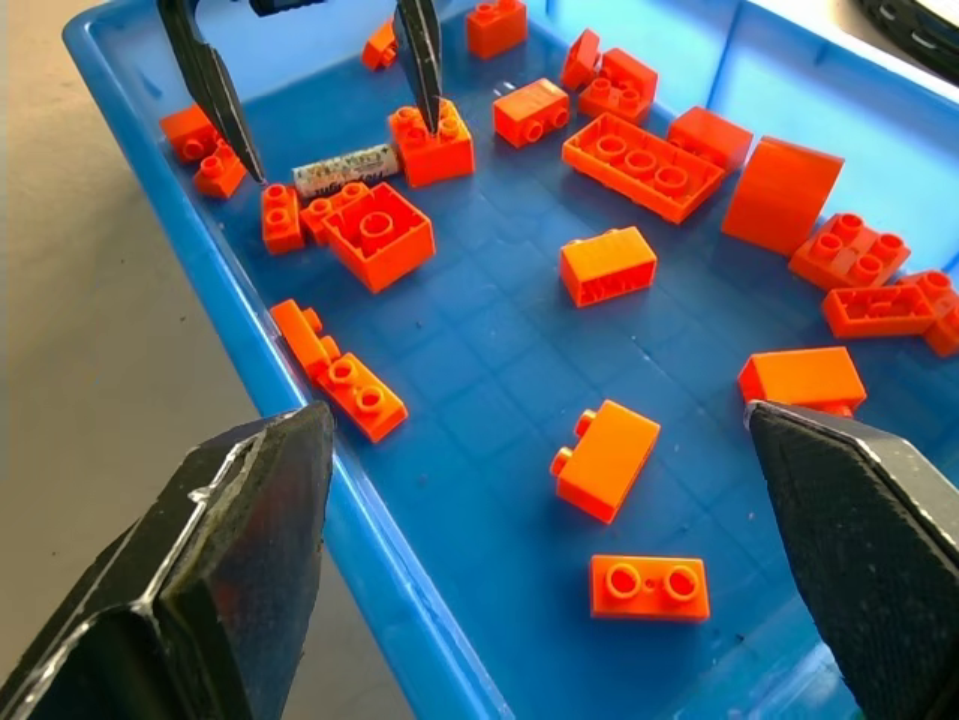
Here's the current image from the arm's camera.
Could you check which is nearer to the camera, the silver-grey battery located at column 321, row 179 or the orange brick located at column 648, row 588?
orange brick
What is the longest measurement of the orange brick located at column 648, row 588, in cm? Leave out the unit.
3.0
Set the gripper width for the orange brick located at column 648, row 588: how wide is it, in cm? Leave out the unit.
1.5
